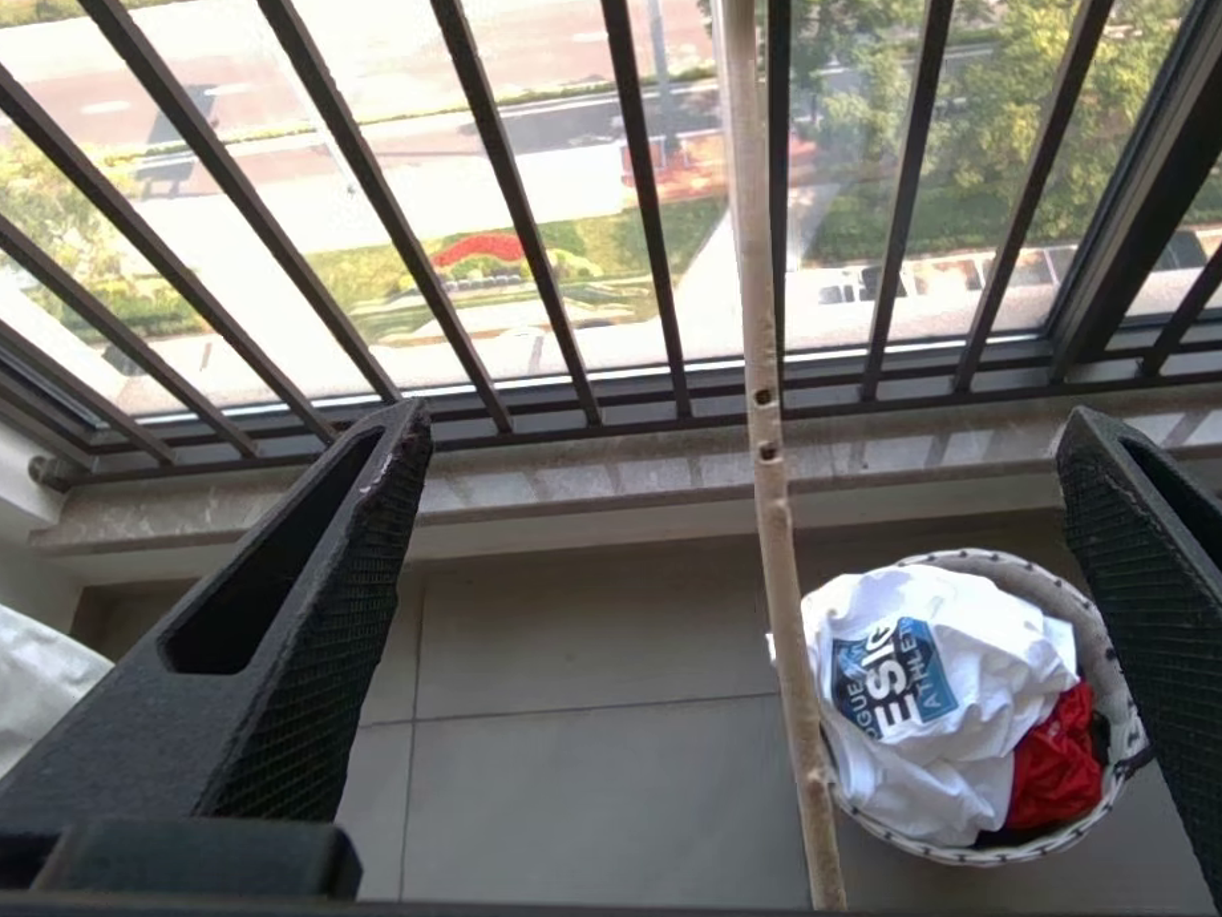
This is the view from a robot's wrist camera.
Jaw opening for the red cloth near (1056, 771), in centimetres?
9.6 cm
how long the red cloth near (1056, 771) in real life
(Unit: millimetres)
148 mm
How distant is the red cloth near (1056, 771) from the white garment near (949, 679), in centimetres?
15.7 cm
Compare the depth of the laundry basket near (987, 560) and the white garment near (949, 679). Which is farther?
The laundry basket
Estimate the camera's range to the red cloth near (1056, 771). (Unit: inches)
36.5 in
